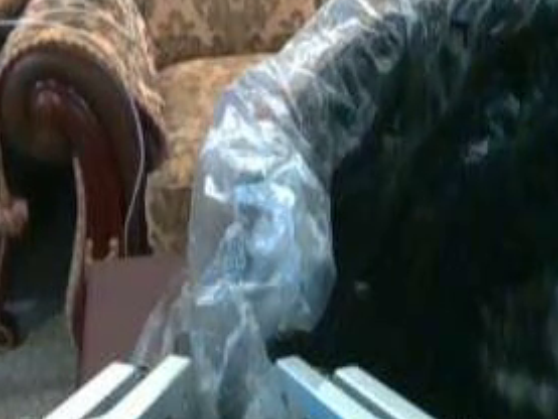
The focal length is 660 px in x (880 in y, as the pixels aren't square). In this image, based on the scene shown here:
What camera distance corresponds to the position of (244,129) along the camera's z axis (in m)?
0.19

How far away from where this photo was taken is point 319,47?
22.2 centimetres

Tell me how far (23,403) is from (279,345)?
1.55 meters

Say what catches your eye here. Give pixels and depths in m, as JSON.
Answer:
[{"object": "bin", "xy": [542, 309], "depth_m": 0.284}]

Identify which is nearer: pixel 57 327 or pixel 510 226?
pixel 510 226

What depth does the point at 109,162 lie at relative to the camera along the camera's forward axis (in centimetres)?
143.7

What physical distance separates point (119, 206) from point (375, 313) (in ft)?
4.16

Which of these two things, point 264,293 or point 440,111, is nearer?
point 264,293

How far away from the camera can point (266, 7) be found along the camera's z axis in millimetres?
1962

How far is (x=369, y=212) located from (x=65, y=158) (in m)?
1.27

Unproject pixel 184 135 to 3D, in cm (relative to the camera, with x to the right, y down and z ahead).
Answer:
(-23.1, -13.4, 154.1)

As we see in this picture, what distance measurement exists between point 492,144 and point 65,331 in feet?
5.33

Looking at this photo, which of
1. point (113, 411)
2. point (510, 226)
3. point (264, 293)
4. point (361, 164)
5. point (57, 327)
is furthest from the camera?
point (57, 327)

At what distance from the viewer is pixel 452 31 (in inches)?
9.65

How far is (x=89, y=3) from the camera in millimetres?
1569

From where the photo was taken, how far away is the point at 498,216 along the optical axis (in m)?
0.28

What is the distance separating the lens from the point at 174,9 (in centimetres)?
190.2

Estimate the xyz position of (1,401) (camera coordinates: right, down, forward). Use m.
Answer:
(-0.685, 0.354, 1.555)
